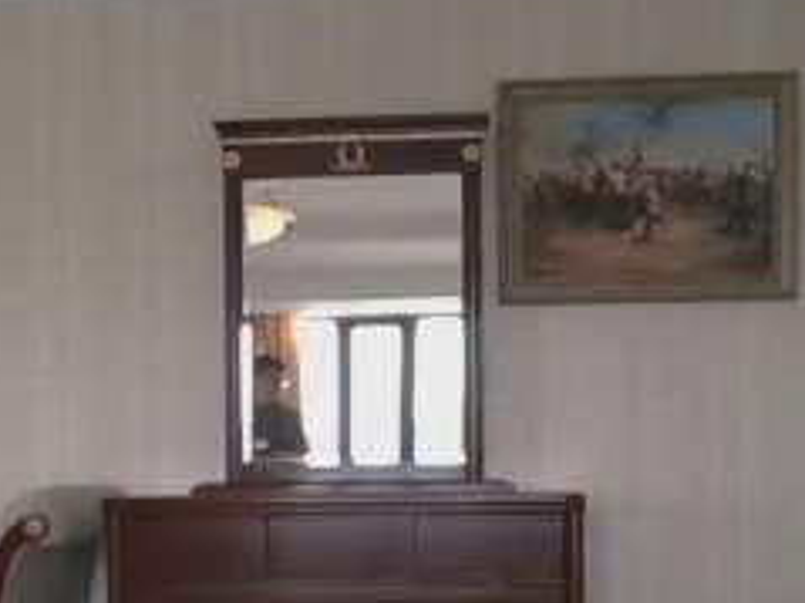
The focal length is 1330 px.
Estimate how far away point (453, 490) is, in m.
3.17
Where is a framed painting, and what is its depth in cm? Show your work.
Position in the image: (645, 186)
Endpoints: (496, 191), (796, 186)
Size in the image = √((796 - 496)² + (191 - 186)²) = 300 px
Physical size ≈ 79.7 cm
Distance = focal length × physical size / size in the image = 1330 × 79.7 / 300 = 353.3 cm
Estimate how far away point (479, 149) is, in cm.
354.5
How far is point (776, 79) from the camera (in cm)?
352.8
